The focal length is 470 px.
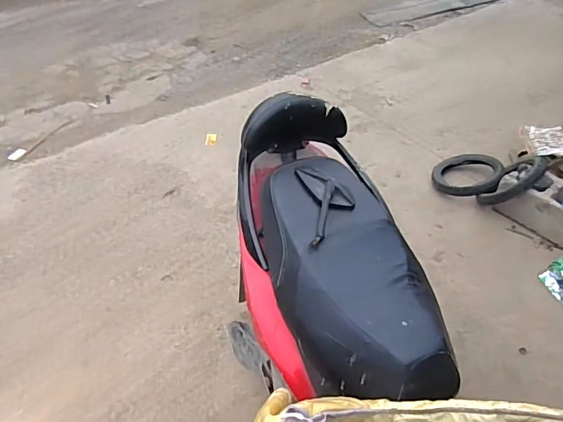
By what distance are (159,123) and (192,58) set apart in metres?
0.551

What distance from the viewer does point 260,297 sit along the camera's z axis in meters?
1.023

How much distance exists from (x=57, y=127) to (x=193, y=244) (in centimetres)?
99.3

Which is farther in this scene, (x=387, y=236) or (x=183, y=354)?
(x=183, y=354)

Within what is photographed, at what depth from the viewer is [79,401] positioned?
1.431 metres

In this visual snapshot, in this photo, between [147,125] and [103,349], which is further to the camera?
[147,125]

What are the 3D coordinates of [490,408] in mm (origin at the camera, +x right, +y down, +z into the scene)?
(326, 308, 716)

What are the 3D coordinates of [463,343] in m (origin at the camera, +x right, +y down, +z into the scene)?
(0.564, 0.410, 1.425)

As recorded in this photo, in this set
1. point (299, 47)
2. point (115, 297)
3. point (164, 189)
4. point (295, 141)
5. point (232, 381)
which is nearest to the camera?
point (295, 141)

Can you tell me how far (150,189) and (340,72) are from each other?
1101mm

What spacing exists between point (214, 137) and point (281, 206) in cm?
120.0

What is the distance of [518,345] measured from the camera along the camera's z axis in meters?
1.337

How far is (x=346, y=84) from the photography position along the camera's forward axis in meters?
2.280

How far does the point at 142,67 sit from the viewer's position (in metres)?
2.596

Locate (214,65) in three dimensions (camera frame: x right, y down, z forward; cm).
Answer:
(-35.3, -78.0, 256.1)

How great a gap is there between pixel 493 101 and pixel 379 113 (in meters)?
0.506

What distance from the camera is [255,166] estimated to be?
1148 mm

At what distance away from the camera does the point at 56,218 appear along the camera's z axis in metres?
1.893

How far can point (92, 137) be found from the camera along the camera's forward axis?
2.230 m

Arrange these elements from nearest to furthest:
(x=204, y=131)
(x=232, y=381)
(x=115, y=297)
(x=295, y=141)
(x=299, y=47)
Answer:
(x=295, y=141), (x=232, y=381), (x=115, y=297), (x=204, y=131), (x=299, y=47)

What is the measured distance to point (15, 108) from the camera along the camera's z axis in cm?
241.3

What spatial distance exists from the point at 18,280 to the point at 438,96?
1824 millimetres

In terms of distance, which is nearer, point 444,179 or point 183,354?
point 183,354
